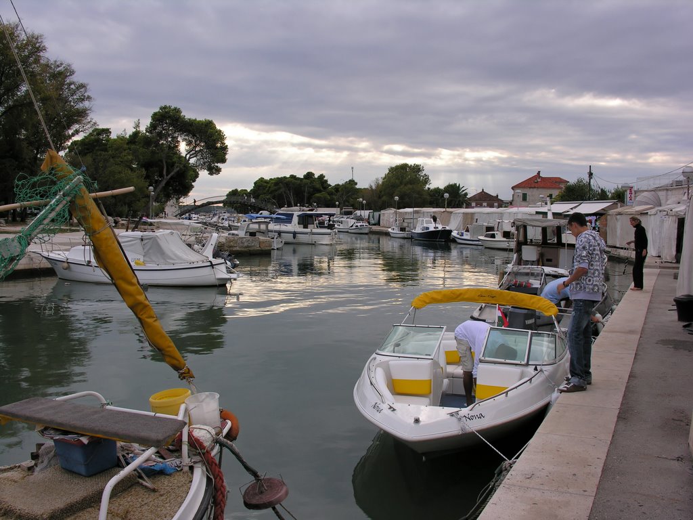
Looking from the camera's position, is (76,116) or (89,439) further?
(76,116)

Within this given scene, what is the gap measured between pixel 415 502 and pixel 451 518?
1.70 feet

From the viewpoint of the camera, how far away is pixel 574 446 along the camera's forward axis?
215 inches

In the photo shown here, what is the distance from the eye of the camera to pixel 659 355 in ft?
28.5

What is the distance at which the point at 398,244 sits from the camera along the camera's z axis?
58.6 meters

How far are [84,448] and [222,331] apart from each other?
12.3 meters

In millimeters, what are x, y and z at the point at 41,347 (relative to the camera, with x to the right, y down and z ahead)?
(-8378, 2390, 14789)

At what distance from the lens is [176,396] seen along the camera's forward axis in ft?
20.1

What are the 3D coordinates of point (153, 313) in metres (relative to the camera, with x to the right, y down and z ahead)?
(-2.50, 0.70, 6.96)

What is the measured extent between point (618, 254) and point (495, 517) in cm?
3453

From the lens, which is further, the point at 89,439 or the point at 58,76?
the point at 58,76

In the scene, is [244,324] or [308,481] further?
[244,324]

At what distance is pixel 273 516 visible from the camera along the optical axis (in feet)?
21.6

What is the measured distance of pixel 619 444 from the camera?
5.46 metres

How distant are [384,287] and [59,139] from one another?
3136 centimetres

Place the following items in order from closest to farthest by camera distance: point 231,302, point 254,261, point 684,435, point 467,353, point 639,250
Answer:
point 684,435, point 467,353, point 639,250, point 231,302, point 254,261

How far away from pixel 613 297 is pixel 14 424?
2046cm

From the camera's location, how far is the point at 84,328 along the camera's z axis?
17.0 m

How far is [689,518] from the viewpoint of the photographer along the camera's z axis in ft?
13.4

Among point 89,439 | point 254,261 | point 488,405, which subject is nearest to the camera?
point 89,439

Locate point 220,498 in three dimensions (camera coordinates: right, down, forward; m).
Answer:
(-1.16, 2.20, 4.96)

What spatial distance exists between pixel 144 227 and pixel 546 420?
41108mm

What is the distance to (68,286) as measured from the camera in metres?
25.7
